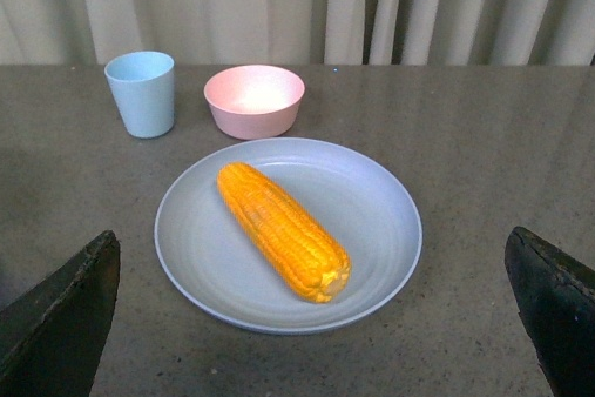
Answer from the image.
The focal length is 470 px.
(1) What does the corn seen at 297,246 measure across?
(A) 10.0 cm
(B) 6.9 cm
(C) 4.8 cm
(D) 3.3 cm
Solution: (C) 4.8 cm
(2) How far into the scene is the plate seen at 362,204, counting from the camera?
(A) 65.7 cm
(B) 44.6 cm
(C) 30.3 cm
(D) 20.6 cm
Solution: (B) 44.6 cm
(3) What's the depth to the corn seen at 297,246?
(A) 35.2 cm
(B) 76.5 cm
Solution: (A) 35.2 cm
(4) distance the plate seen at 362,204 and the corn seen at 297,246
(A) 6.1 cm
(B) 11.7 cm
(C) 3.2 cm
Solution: (B) 11.7 cm
